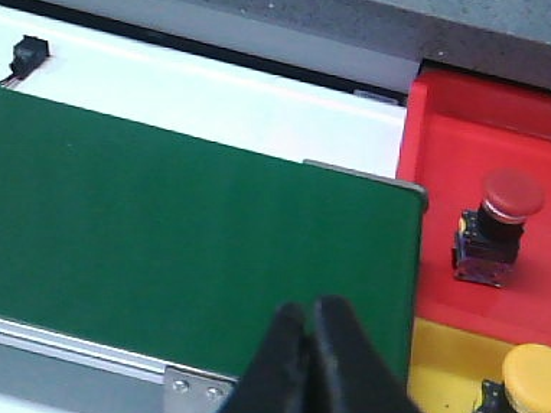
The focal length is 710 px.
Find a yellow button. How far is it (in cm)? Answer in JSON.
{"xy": [543, 381], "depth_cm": 33.6}
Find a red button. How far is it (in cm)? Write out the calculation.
Location: (514, 192)
Opposite edges: (485, 181), (543, 206)
Size in the image = sqrt((543 - 485)^2 + (206 - 181)^2) = 63 px
Actual size ≈ 3.7 cm
Depth = focal length * actual size / size in the image = 710 * 3.7 / 63 = 41.7 cm
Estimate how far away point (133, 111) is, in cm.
54.3
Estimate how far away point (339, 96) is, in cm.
60.2
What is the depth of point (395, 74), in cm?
60.1
